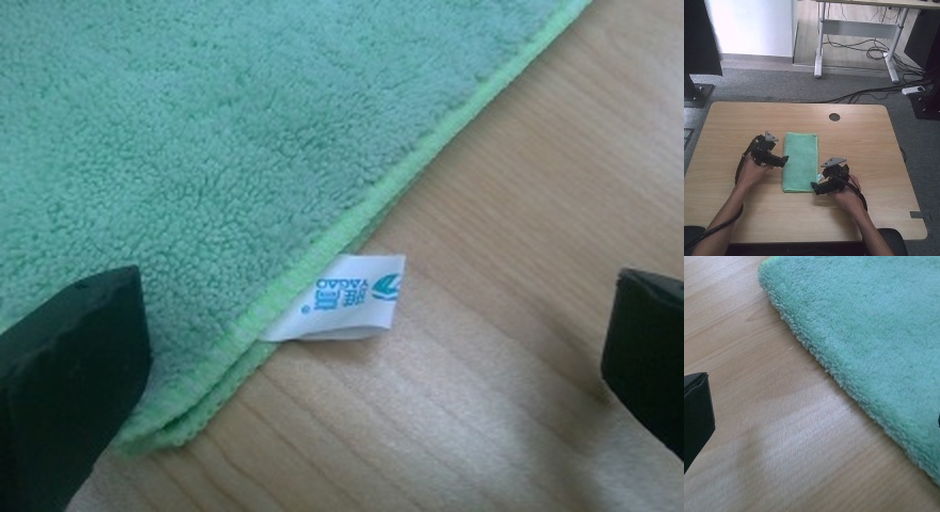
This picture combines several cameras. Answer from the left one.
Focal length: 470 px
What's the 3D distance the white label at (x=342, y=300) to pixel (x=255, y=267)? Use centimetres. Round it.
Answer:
2 centimetres
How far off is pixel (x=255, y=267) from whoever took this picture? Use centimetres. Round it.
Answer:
10 centimetres
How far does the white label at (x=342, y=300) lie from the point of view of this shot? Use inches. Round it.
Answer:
4 inches
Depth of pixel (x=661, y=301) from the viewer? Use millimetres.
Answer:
72 millimetres
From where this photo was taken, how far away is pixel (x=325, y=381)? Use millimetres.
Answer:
98 millimetres
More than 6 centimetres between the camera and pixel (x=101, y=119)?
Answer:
yes
